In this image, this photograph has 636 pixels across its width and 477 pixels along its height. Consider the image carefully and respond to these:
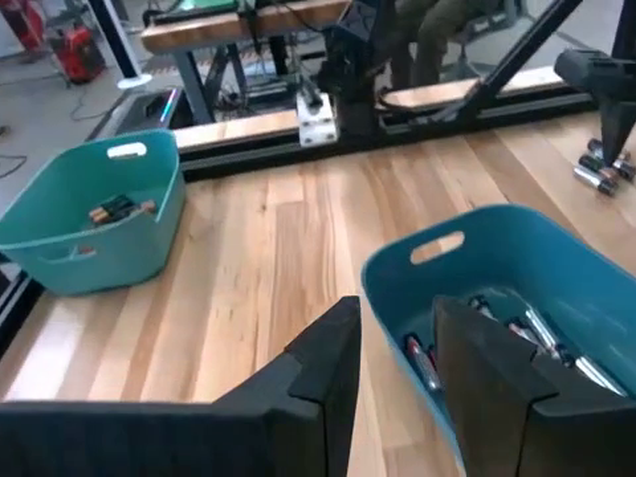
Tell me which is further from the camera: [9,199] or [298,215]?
[9,199]

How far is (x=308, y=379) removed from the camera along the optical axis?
0.209 ft

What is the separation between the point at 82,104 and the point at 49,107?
32.5 centimetres

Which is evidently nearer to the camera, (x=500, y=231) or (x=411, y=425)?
(x=411, y=425)

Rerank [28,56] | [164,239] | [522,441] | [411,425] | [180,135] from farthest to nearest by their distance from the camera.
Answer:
[28,56] > [180,135] > [164,239] > [411,425] > [522,441]

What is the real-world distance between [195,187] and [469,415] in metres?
0.547

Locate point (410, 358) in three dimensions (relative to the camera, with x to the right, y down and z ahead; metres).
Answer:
(0.067, 0.087, 0.306)

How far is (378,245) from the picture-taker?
42.4cm

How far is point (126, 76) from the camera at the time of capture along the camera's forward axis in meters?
4.411

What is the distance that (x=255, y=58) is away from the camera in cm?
326.2

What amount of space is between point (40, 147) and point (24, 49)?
178.8cm

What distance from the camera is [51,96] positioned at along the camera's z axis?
4217 millimetres

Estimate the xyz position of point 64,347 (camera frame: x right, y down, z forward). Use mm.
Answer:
(-221, 96, 399)

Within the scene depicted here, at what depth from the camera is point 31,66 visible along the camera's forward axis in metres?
4.641

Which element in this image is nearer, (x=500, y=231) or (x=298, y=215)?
(x=500, y=231)

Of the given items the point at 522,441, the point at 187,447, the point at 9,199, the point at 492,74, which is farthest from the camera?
the point at 9,199

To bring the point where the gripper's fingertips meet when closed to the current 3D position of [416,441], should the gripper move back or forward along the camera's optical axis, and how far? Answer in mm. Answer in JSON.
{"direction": "forward", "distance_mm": 161}

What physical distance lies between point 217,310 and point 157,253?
0.096m

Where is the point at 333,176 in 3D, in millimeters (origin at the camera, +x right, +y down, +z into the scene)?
(20, -77, 542)

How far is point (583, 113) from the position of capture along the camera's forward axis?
55.4 centimetres

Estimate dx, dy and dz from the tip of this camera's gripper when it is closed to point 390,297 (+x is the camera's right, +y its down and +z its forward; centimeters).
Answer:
(3.2, 2.3, 20.4)

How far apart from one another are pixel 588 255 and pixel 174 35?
1.558 m

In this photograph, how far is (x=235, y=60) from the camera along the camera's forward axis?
2.799 meters

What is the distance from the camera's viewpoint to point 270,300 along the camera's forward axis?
15.56 inches

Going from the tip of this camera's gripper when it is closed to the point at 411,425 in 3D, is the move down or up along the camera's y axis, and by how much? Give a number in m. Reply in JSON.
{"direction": "down", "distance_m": 0.104}

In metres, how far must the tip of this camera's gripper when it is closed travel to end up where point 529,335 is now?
0.232

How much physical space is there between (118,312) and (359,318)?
15.08 inches
